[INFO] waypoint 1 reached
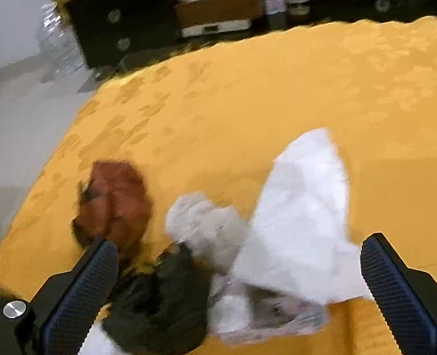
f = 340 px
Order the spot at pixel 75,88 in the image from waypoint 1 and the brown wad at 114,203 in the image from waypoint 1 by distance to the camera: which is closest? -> The brown wad at 114,203 in the image from waypoint 1 sits closer.
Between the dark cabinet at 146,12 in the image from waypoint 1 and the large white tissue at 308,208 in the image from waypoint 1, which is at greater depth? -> The dark cabinet sits farther back.
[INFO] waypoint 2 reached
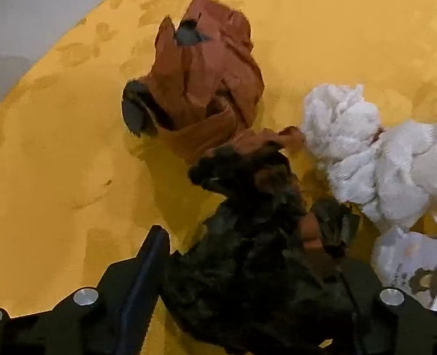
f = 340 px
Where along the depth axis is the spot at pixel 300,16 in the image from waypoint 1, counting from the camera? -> Its depth is about 1362 mm.
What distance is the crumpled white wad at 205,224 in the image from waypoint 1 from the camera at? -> It's 238 mm away.
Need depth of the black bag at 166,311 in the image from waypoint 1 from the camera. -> Maybe 188 mm.
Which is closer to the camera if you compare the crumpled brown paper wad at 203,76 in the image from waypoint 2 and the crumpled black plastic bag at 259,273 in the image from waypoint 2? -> Looks like the crumpled black plastic bag.
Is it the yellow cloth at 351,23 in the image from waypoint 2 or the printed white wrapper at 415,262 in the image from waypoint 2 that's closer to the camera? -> The printed white wrapper is closer.
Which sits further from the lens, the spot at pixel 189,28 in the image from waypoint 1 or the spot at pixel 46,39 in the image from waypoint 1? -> The spot at pixel 46,39 in the image from waypoint 1 is the more distant one.
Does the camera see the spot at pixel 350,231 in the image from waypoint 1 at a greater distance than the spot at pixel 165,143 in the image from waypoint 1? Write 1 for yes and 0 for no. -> 0
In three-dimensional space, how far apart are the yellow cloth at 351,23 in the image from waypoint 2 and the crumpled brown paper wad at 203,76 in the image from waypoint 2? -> It's about 191 mm.
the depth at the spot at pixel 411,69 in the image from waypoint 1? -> Maybe 405 mm.
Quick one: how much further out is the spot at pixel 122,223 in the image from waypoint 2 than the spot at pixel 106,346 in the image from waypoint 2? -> Around 90 mm, I think.
